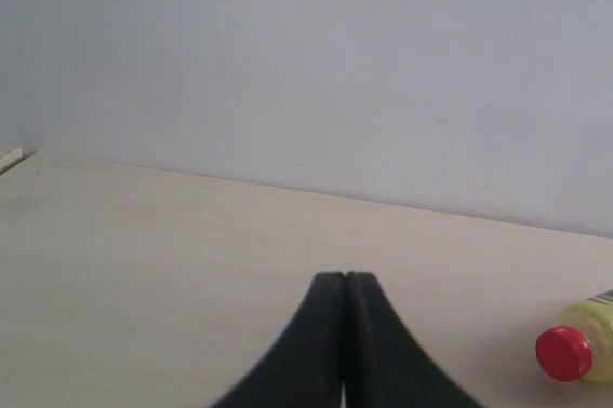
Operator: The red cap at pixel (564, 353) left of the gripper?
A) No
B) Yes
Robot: A)
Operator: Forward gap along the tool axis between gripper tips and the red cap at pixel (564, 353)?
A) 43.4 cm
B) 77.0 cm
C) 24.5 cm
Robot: C)
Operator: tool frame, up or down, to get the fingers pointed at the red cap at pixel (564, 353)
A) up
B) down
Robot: B)
